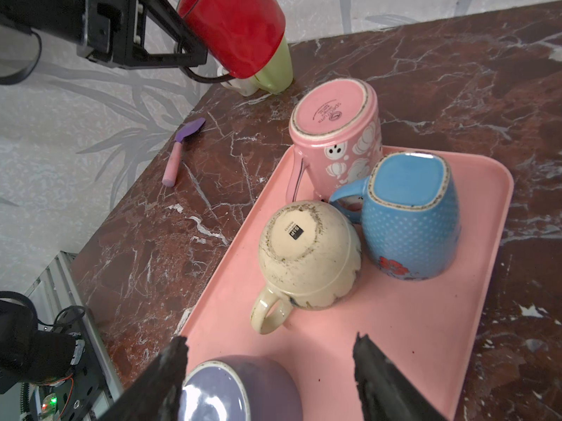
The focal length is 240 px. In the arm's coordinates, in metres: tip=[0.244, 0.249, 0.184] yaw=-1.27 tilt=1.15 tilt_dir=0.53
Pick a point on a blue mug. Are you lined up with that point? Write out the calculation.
Blue mug: pixel (408, 215)
Spot straight below the gripper: (348, 374)
Gap right in the image: about 0.077 m
Gap up in the image: about 0.080 m
Image right, in the arm's axes = (cos(yaw), sin(yaw)) = (cos(-1.27), sin(-1.27)) = (0.296, -0.955)
Image up, in the arm's axes = (-sin(yaw), cos(yaw)) = (0.955, 0.296)
Move = gap right * image right + gap up * image up = 0.077 * (0.296, -0.955) + 0.080 * (0.955, 0.296) = (0.099, -0.050) m
Target = tip + move = (0.244, 0.249) + (0.099, -0.050) = (0.343, 0.199) m
Distance to move = sqrt(0.099^2 + (-0.050)^2) = 0.111 m
Lined up (within 0.02 m)? 0.111 >= 0.02, so no
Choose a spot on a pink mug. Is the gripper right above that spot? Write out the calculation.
Pink mug: pixel (335, 133)
Spot straight below the gripper: (348, 374)
Gap right in the image: about 0.046 m (measured parallel to the ground, though from here the point appears left of the landing spot)
Gap up in the image: about 0.159 m
Image right, in the arm's axes = (cos(yaw), sin(yaw)) = (cos(-1.27), sin(-1.27)) = (0.296, -0.955)
Image up, in the arm's axes = (-sin(yaw), cos(yaw)) = (0.955, 0.296)
Move = gap right * image right + gap up * image up = 0.046 * (0.296, -0.955) + 0.159 * (0.955, 0.296) = (0.165, 0.003) m
Target = tip + move = (0.244, 0.249) + (0.165, 0.003) = (0.409, 0.252) m
Distance to move = sqrt(0.165^2 + 0.003^2) = 0.165 m
Lined up (within 0.02 m)? 0.165 >= 0.02, so no
